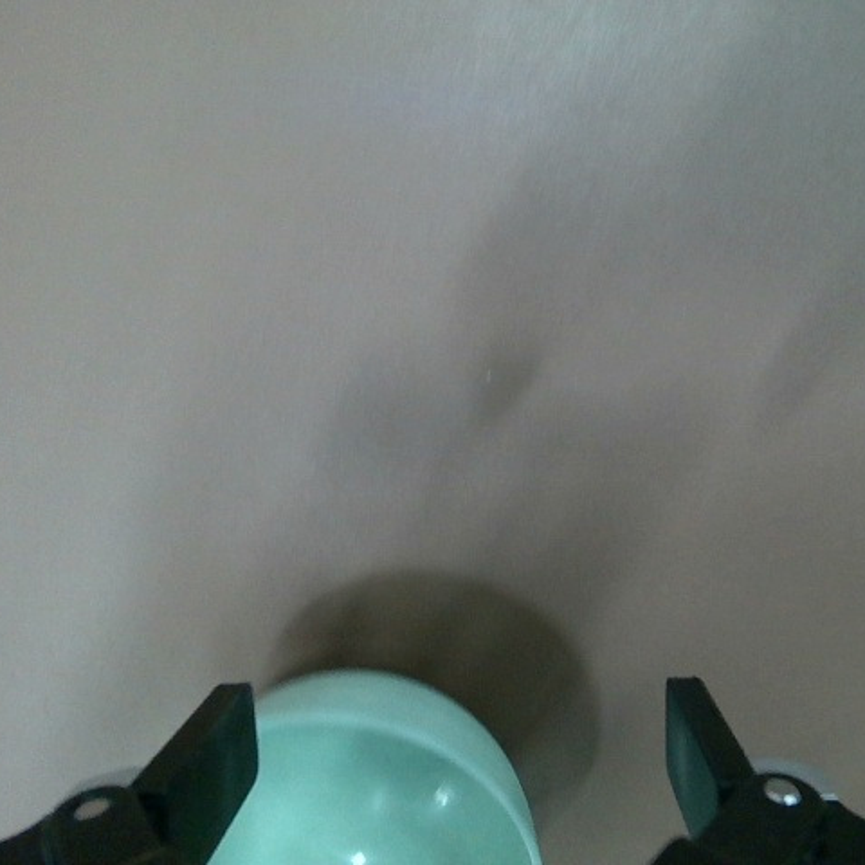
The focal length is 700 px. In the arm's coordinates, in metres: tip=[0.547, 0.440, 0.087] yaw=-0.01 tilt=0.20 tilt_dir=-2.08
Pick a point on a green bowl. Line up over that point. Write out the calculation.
Green bowl: pixel (381, 784)
Where the gripper would land: (502, 529)
Error right in the picture ≈ -0.040 m
Error up in the picture ≈ -0.083 m
Picture right, in the arm's axes = (cos(yaw), sin(yaw)) = (cos(-0.01), sin(-0.01)) = (1.000, -0.010)
Picture up, in the arm's axes = (-sin(yaw), cos(yaw)) = (0.010, 1.000)
Move = error right × picture right + error up × picture up = -0.040 × (1.000, -0.010) + (-0.083) × (0.010, 1.000) = (-0.041, -0.083) m
New position = tip + move = (0.547, 0.440) + (-0.041, -0.083) = (0.506, 0.357) m
Length of the move = √((-0.041)² + (-0.083)²) = 0.093 m
Lined up before moving (within 0.02 m)? 0.093 ≥ 0.02, so no
